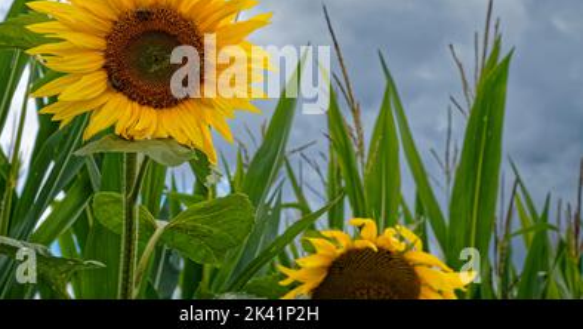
Checking: how far is the green sunflower leaf located at [141, 147] from my camera right now? Round it. Answer in a sentence. It's 3 feet away.
The sunflower center disc located at [369, 277] and the sunflower located at [144, 37]: distance? Round it. Tell me briefly. 1 foot or so.
From where this photo was taken, how far away is the long blade-shaped leaf located at [416, 163]? Round it. Tell me briefly. Estimated at 6 feet.
Depth to the sunflower stem located at [129, 226], please. Round it. Answer in a sentence. The sunflower stem located at [129, 226] sits about 3 feet away.
What is the distance between the camera and the sunflower center disc located at [369, 277]? Round it. Answer in a sentence. The sunflower center disc located at [369, 277] sits about 4 feet away.
